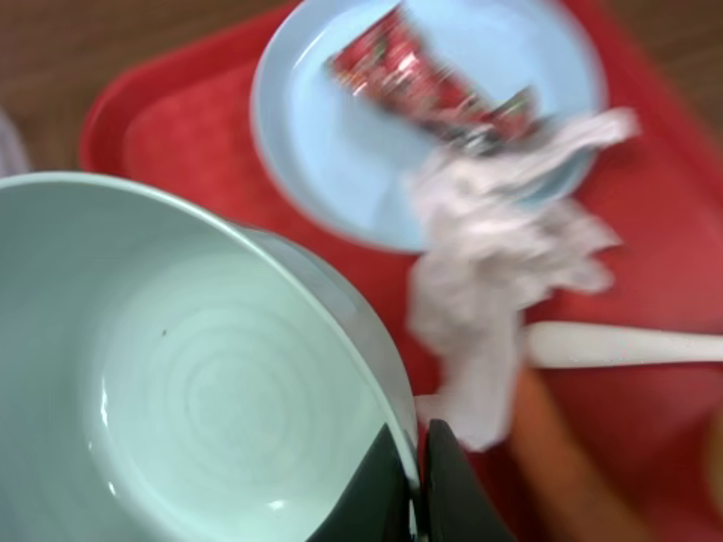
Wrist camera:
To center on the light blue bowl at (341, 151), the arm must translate left.
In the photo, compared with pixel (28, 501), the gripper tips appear higher.
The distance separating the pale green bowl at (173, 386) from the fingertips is 7cm.
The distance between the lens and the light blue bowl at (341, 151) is 27cm.
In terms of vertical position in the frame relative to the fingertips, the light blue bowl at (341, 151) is further up.
